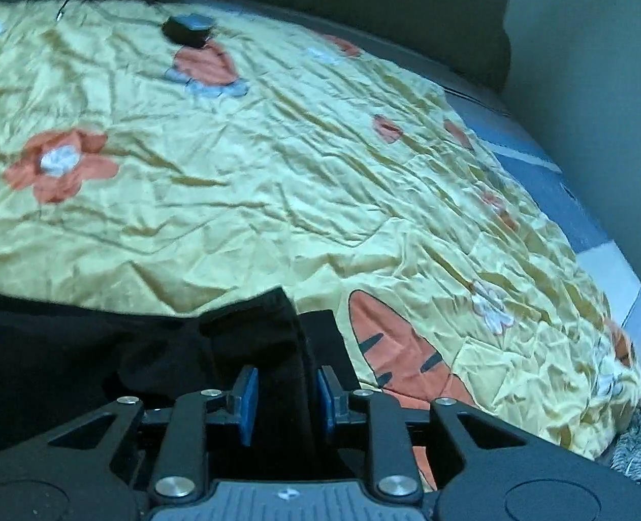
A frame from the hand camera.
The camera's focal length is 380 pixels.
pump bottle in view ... no
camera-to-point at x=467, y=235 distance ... 44 cm
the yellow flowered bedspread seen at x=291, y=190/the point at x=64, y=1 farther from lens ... the point at x=64, y=1
